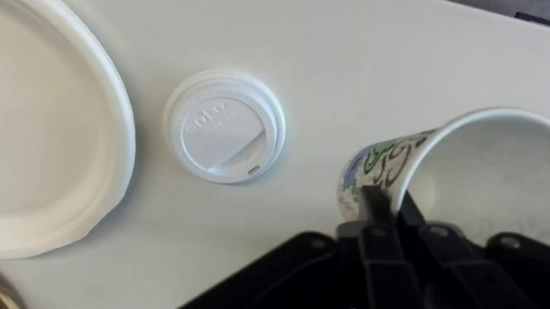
**Question:** what depth is the large round white plate at x=4, y=103 at
**Answer:** 322 mm

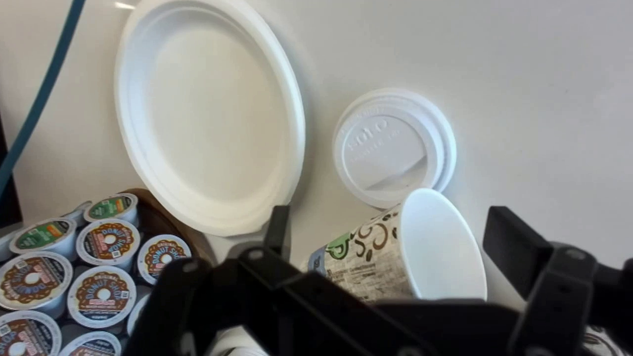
**Question:** what depth is the point at x=615, y=118 at
**Answer:** 198 mm

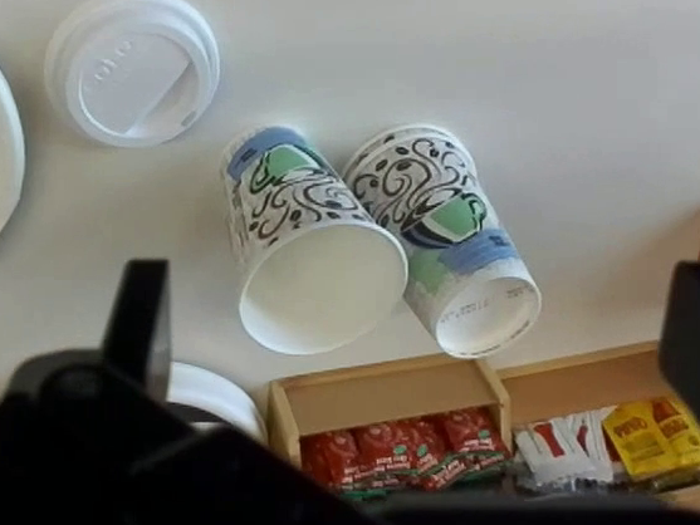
**Question:** what depth is the mouth-down cup at x=436, y=207 at
**Answer:** 514 mm

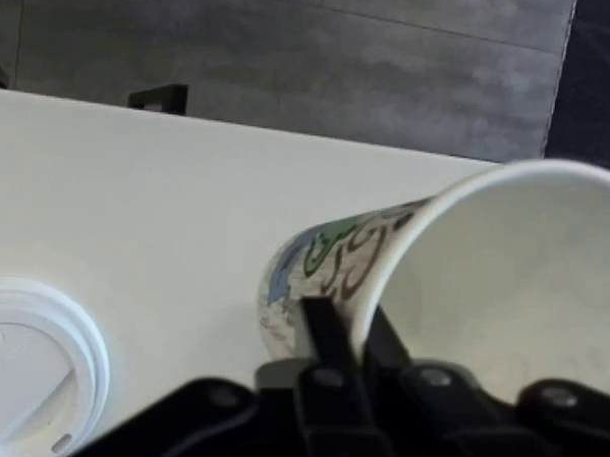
**Question:** what depth is the white lid at x=3, y=377 at
**Answer:** 303 mm

